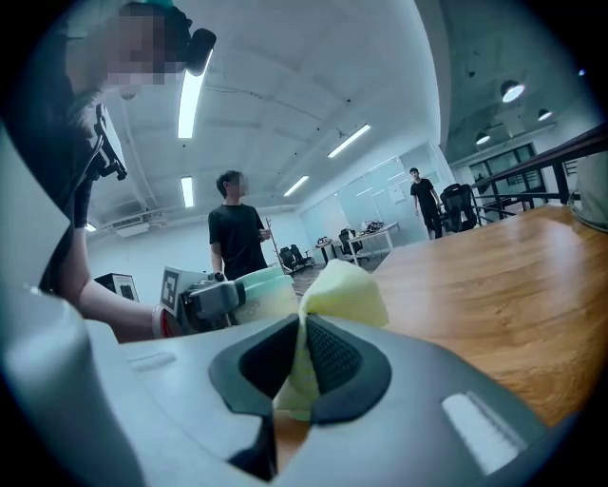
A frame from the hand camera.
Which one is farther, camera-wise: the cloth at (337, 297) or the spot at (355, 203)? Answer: The spot at (355, 203), I'd say.
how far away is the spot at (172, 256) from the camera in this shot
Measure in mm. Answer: Roughly 3465 millimeters.
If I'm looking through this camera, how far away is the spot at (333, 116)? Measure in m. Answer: Somewhere near 2.839 meters.
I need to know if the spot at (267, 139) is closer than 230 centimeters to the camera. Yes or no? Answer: no
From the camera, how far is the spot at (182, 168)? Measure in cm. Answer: It's about 271.4 centimeters away.
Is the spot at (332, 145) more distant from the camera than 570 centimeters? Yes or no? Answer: no
